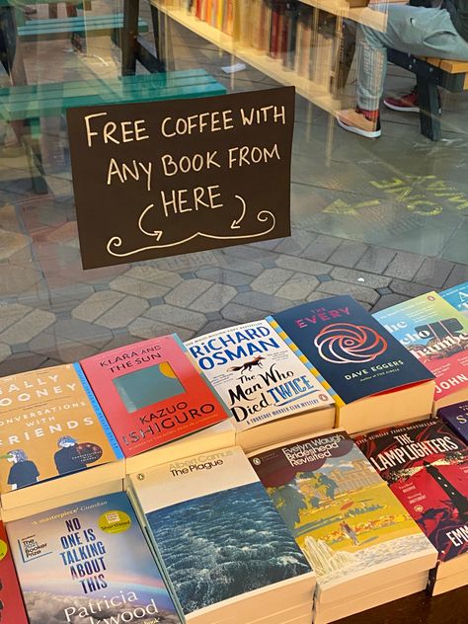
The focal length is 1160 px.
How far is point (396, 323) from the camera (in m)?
1.562
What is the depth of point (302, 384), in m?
1.379
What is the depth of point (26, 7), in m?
1.835
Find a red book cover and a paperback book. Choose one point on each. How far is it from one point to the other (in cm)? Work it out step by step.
Red book cover: at (152, 393), depth ≈ 134.1 cm
Paperback book: at (222, 539), depth ≈ 119.9 cm
Gap in the image plane ≈ 16.3 cm
Depth gap = 134.1 − 119.9 = 14.2 cm
Distance = √(gap in the image plane² + depth gap²) = √(16.3² + 14.2²) = 21.6 cm
